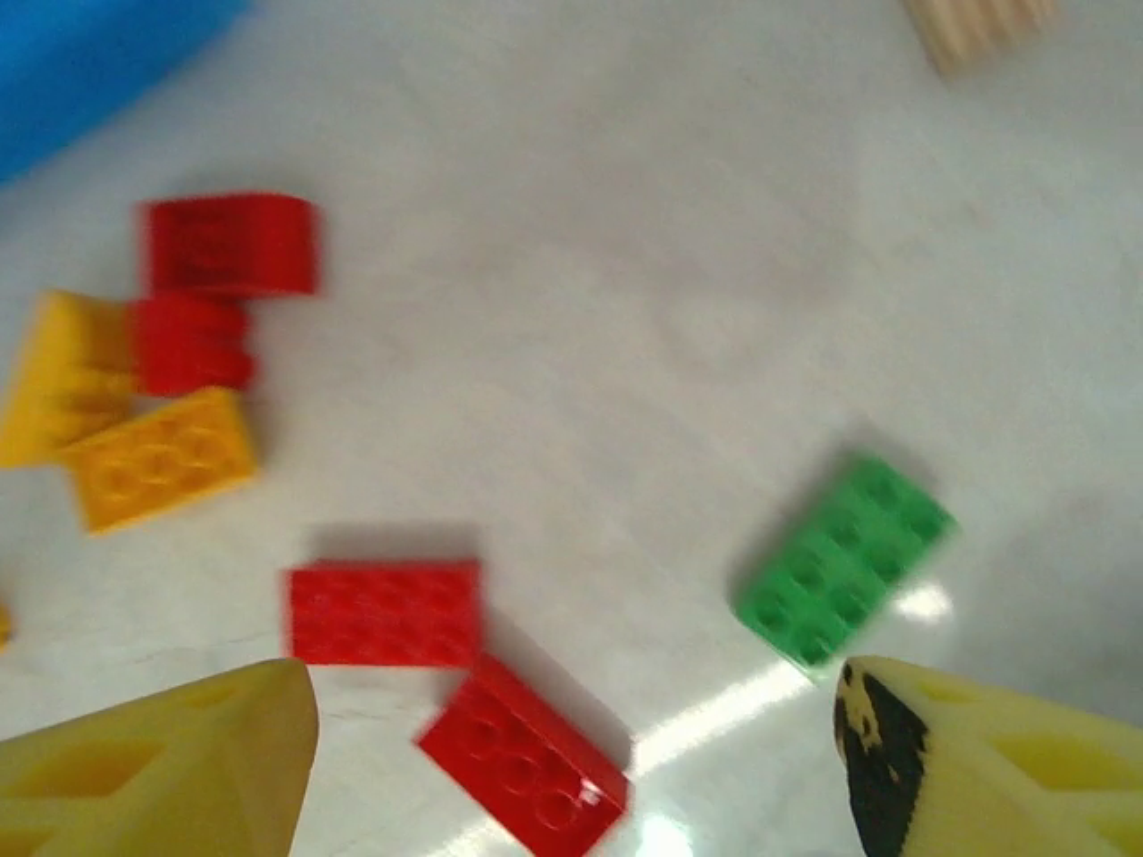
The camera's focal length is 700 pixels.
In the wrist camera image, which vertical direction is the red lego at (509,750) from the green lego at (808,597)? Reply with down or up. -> Down
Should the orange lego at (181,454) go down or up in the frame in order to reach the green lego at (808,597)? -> Down
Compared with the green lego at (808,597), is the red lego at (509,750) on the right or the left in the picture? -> Left
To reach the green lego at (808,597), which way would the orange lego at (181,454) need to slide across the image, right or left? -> Right
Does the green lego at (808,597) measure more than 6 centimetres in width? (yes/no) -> No
